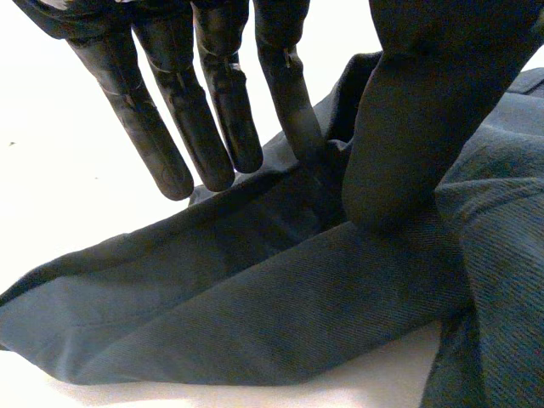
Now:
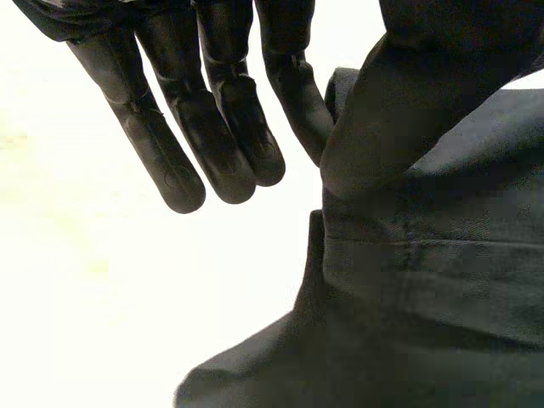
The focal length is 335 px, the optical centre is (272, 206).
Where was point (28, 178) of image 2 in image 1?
out of view
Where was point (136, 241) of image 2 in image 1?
[4, 195]
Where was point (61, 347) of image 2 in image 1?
out of view
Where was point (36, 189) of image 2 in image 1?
out of view
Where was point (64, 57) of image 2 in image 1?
out of view
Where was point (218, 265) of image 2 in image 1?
[104, 230]
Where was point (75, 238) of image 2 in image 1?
out of view
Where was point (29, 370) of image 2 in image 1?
out of view
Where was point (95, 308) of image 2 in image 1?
out of view
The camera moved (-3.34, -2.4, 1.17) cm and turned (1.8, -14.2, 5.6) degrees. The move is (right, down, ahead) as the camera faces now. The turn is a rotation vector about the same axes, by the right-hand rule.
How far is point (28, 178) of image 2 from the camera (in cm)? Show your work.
In image 1: out of view, so can't triangulate
Estimated depth ~ 45.2 cm
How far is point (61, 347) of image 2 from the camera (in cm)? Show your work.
In image 1: out of view, so can't triangulate
Estimated depth ~ 44.3 cm
